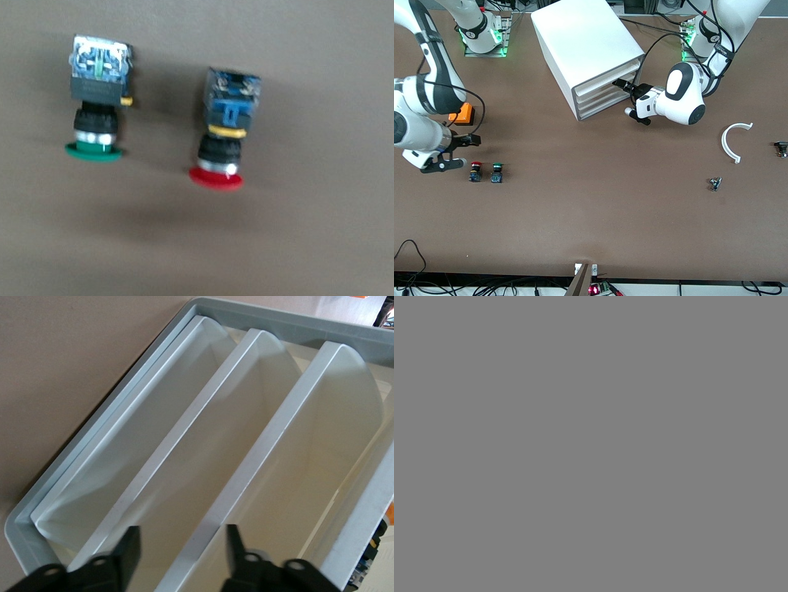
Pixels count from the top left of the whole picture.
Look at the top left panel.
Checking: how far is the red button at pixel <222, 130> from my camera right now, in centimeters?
about 25.0 cm

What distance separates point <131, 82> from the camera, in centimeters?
about 27.6 cm

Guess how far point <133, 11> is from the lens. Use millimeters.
about 263 mm

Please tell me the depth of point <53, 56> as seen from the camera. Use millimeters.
about 269 mm

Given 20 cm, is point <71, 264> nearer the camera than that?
no

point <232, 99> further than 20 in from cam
no

